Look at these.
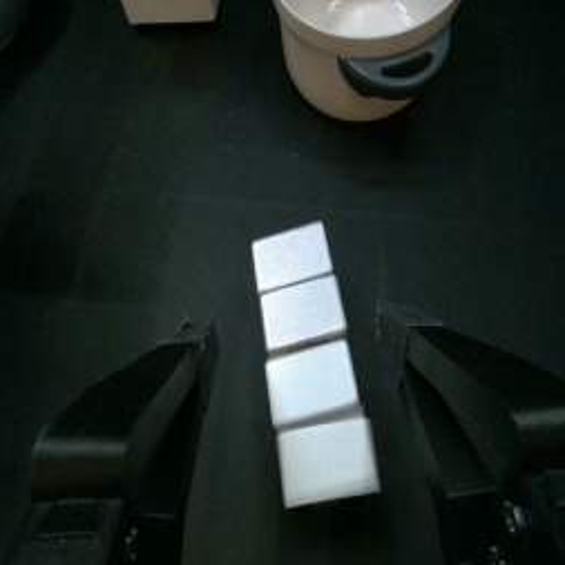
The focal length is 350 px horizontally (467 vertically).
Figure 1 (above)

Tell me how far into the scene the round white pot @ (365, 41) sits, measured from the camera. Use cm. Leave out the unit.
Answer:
17.8
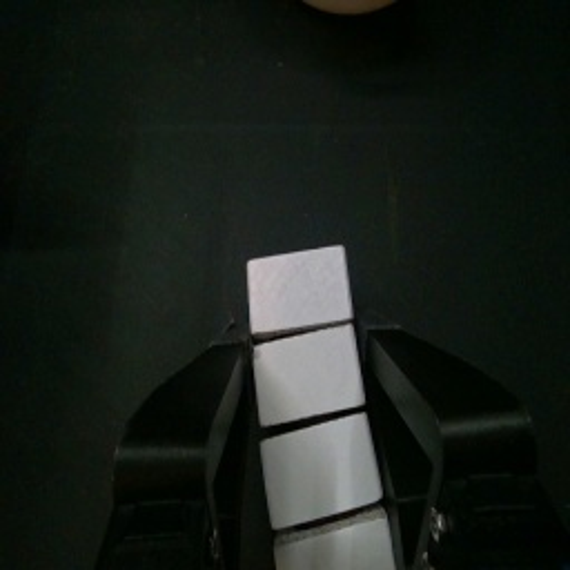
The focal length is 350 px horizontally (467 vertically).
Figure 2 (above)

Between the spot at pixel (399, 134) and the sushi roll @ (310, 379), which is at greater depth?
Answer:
spot at pixel (399, 134)
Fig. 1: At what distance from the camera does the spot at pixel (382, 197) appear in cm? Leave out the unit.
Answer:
20.4
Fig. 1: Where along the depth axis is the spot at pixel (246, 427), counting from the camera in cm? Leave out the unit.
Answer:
17.3
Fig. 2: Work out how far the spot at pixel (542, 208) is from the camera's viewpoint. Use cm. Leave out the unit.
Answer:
14.9
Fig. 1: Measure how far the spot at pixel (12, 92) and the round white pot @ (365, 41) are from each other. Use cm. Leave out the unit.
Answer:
28.4
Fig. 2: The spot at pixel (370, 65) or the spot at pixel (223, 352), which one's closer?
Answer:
spot at pixel (223, 352)
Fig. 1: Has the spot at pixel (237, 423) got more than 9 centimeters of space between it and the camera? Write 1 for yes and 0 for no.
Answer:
1
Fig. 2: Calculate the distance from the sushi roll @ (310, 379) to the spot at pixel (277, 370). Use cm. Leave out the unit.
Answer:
1.1
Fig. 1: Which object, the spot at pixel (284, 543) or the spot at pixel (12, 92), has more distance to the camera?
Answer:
spot at pixel (12, 92)
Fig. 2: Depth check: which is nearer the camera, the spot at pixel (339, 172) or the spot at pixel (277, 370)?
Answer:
spot at pixel (277, 370)
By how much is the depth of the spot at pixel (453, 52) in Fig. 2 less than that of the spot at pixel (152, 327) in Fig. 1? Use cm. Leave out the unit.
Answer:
2.7
